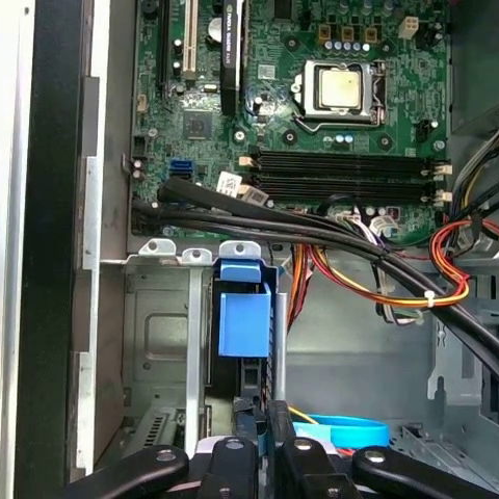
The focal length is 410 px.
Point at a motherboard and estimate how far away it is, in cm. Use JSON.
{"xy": [285, 104], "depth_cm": 31.8}
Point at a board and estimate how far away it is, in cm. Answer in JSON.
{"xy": [281, 47], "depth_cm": 32.1}
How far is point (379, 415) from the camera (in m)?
0.328
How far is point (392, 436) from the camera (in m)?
0.318
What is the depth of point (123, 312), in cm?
31.4
